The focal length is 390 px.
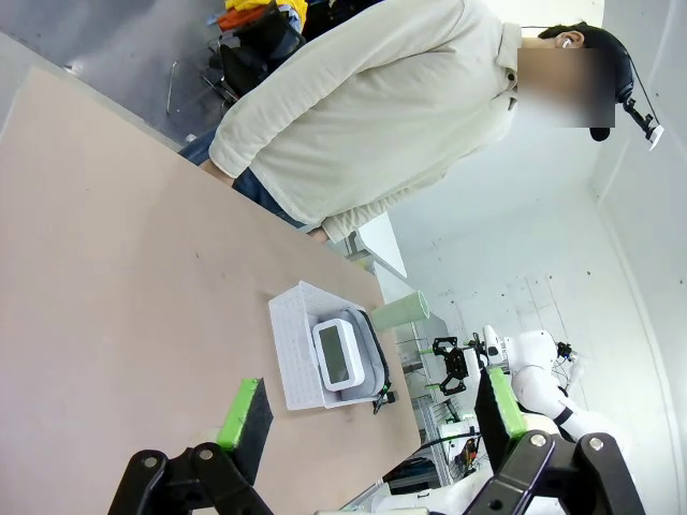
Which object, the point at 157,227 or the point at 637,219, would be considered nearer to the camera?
the point at 157,227

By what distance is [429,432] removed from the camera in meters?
2.099

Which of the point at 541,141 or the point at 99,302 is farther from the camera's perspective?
the point at 541,141

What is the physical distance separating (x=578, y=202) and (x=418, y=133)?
12.067 feet

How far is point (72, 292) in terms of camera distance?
32.6 cm

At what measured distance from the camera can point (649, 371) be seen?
8.631 ft

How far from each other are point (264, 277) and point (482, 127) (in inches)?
21.46

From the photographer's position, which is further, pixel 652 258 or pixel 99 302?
pixel 652 258

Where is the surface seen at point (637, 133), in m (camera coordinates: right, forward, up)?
(2.464, 2.473, 1.089)

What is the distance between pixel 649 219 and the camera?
261.8 centimetres

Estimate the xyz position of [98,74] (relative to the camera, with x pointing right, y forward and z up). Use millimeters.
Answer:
(-1230, 1517, 948)

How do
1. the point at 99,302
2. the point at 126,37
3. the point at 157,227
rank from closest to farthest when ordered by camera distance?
the point at 99,302
the point at 157,227
the point at 126,37

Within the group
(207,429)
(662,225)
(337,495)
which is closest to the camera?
(207,429)

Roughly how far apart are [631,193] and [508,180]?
4.044 feet

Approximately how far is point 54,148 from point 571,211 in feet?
13.873

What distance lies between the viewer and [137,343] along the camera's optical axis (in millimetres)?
384

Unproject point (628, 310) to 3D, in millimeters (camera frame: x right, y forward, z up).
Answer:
(2666, 2938, -442)

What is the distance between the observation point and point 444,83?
0.647m

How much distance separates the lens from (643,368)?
267.7 centimetres

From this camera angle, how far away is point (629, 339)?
284.7 centimetres

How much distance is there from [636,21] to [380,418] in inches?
124.81

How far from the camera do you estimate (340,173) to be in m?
0.783

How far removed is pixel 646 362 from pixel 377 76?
3585 millimetres
